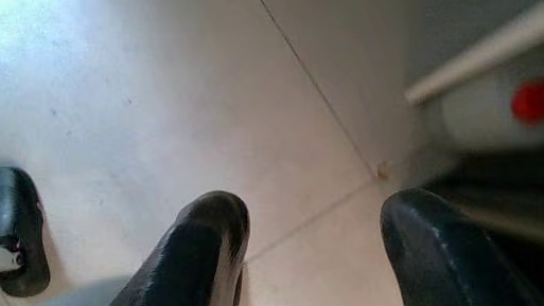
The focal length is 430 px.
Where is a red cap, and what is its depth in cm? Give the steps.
Pixel: (524, 103)
Opposite edges: (537, 79), (537, 123)
Apparent span = 123 − 79 = 44 px
Physical span ≈ 4.6 cm
Distance from the camera = focal length × physical span ÷ apparent span = 430 × 4.6 ÷ 44 = 45.0 cm
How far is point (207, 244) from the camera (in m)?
0.072
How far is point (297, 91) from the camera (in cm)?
66.4
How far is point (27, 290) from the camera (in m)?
0.614
